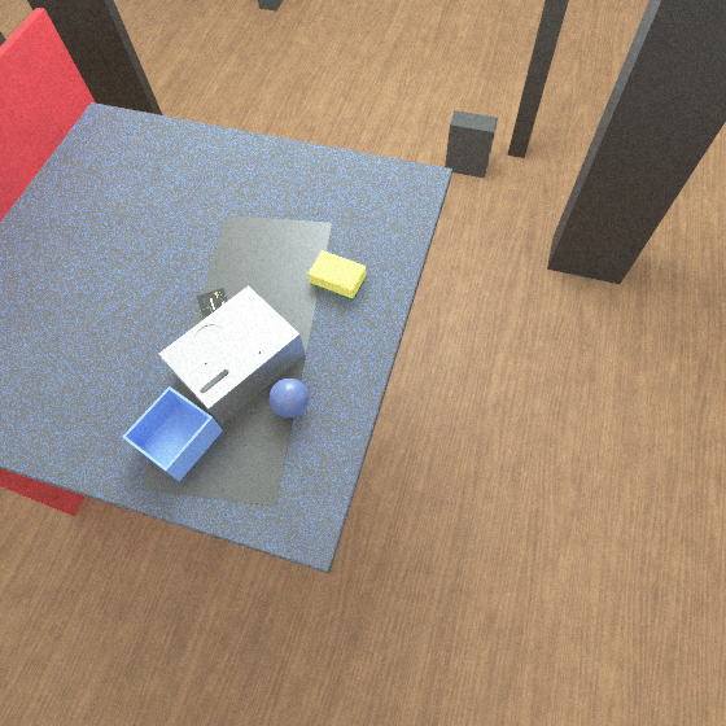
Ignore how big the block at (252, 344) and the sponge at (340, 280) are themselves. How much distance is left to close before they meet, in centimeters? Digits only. 10.8
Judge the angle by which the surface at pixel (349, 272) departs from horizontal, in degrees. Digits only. 0
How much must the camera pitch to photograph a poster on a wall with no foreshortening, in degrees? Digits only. 63
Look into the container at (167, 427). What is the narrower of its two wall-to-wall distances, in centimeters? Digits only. 9.0
